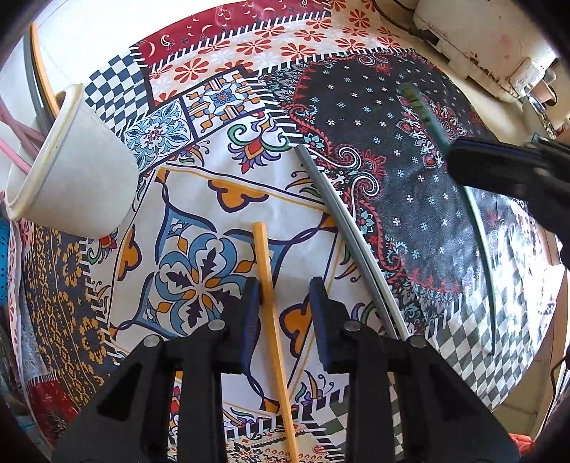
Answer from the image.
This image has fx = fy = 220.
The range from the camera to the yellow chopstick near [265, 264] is 5 inches.
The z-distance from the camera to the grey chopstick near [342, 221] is 5 inches.
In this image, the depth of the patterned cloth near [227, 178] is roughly 6 inches.
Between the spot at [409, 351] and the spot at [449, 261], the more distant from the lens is the spot at [449, 261].
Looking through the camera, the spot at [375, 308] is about 5 inches away.
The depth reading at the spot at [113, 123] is 6 inches.
